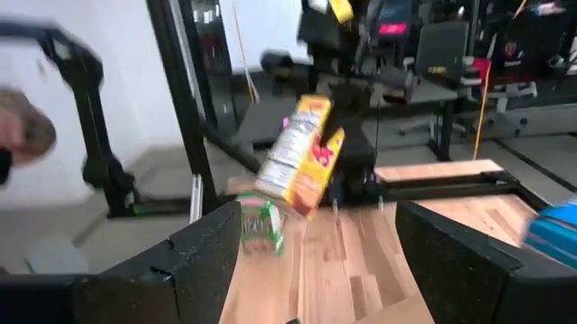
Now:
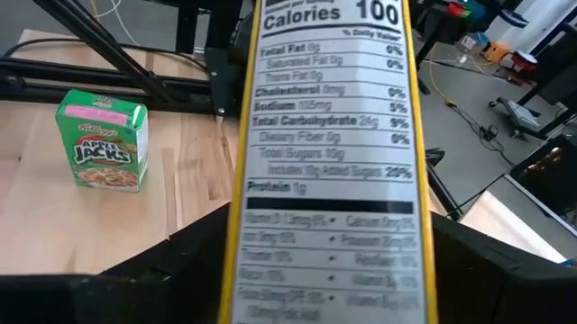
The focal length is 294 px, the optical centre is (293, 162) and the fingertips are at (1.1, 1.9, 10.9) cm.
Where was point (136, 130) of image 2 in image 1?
[269, 208]
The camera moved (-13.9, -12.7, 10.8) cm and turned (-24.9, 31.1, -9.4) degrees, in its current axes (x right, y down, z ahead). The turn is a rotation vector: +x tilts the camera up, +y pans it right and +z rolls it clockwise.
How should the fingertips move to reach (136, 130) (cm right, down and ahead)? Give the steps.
Same point in image 1: (269, 208)
Lens distortion: small
With the camera's turn undone = (269, 208) rotated by (24.9, -31.1, 9.4) degrees = (77, 48)
Disparity in y = 48 - 130 = -82 px
Pixels from centre = 48 - 162 = -114 px
Depth = (focal length * move down - pixels from centre * move ahead) / disparity = (294 * (-12.7) - (-114) * 10.8) / (-82) = (-3733.8 - (-1231.2)) / (-82) = -2502.6 / (-82) = 30.5 cm
Right of the camera = (x - centre x) * depth / focal length = (136 - 293) * 30.5 / 294 = -16.3 cm
Down from the camera = (y - centre y) * depth / focal length = (130 - 162) * 30.5 / 294 = -3.3 cm
Offset = (right, down, depth) - fingertips = (-16.3, -3.3, 30.5) - (1.1, 1.9, 10.9) = (-17.4, -5.2, 19.6) cm
If I closed now, would that point be between the fingertips? no
